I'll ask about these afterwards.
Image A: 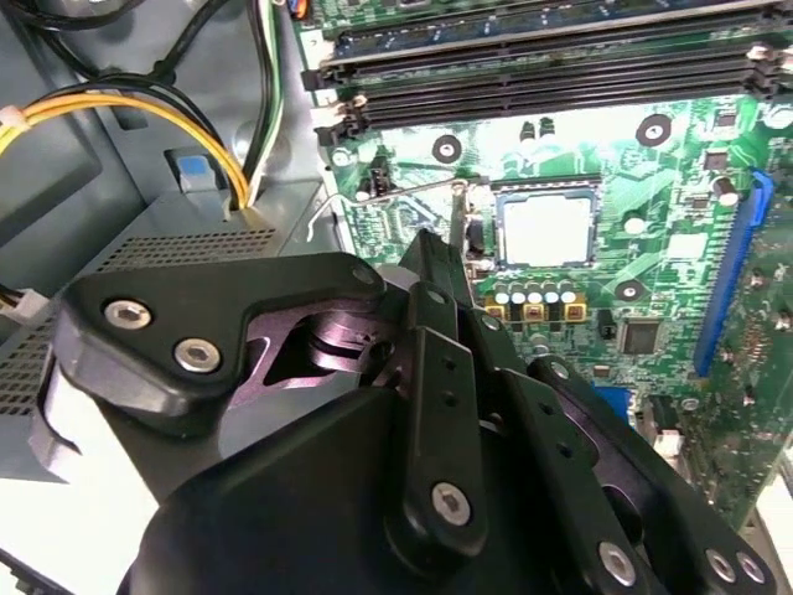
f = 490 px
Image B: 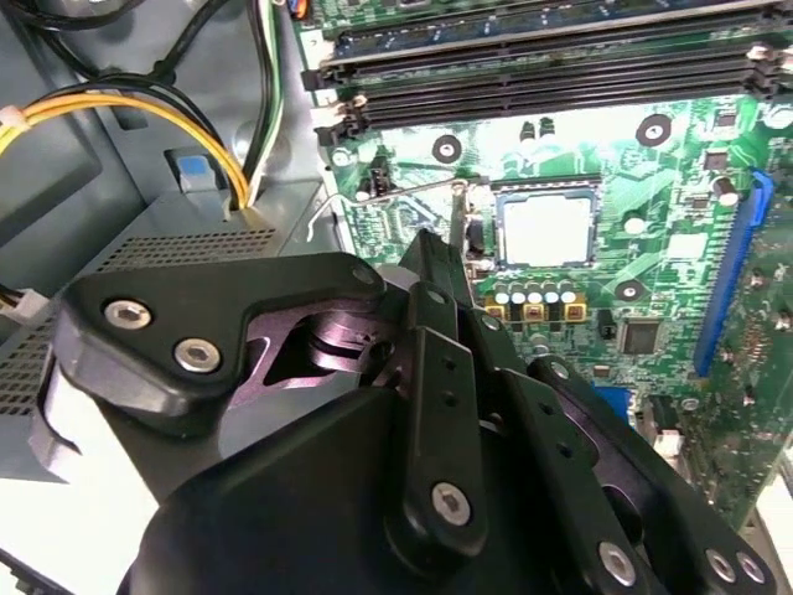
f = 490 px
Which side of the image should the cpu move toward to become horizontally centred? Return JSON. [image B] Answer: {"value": "left"}
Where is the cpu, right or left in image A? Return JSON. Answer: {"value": "right"}
